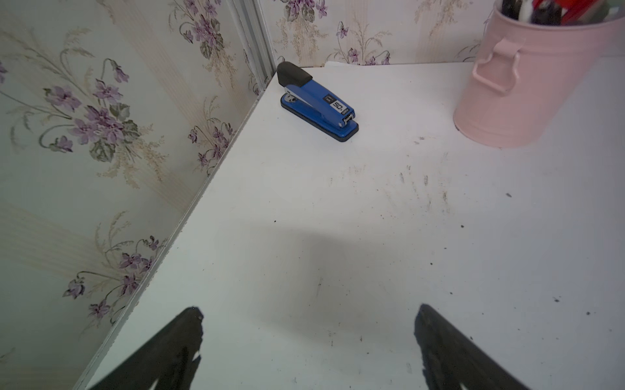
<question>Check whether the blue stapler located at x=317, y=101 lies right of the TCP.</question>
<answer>Yes.</answer>
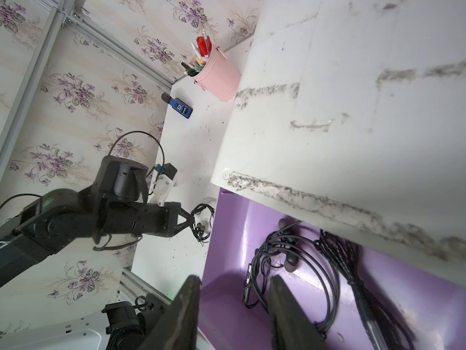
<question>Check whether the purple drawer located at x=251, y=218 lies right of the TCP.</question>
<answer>Yes.</answer>
